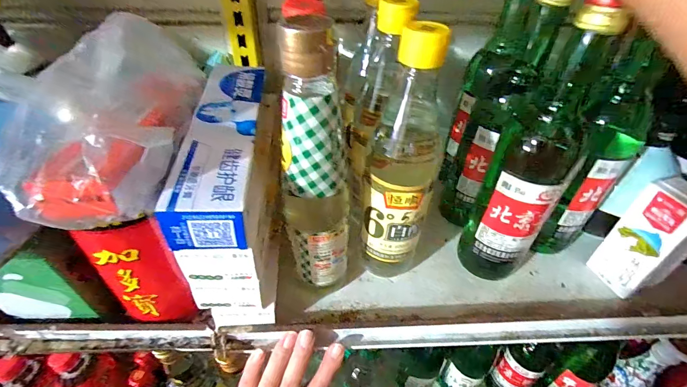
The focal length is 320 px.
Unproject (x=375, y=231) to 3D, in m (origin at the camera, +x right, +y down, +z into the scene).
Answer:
(0.031, 0.036, 0.310)

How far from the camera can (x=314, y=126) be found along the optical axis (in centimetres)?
21.2

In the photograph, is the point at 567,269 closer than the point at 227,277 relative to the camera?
No

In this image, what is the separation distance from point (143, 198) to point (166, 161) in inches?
1.10

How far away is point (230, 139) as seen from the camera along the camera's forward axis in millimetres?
245

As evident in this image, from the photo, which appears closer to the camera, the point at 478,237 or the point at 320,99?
the point at 320,99

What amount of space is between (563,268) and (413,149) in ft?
0.852

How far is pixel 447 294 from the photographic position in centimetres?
33.8

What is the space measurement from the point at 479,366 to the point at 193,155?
0.576 m

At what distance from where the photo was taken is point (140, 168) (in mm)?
200

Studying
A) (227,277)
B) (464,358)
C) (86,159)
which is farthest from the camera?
(464,358)

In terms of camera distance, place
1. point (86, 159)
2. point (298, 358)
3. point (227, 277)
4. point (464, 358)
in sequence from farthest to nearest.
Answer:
1. point (464, 358)
2. point (298, 358)
3. point (227, 277)
4. point (86, 159)

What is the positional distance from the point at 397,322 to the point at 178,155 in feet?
0.802

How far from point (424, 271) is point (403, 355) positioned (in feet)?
1.003

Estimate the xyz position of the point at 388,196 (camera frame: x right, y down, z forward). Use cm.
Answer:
(3.8, 0.2, 27.2)

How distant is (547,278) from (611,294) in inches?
2.42

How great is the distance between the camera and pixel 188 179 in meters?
0.209

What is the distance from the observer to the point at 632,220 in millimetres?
319

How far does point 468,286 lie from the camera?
0.346 m

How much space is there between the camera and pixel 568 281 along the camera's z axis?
359 millimetres

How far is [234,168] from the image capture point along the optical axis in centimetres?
22.3

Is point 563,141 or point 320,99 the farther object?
point 563,141

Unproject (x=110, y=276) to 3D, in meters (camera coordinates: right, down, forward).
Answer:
(-0.182, 0.065, 0.253)
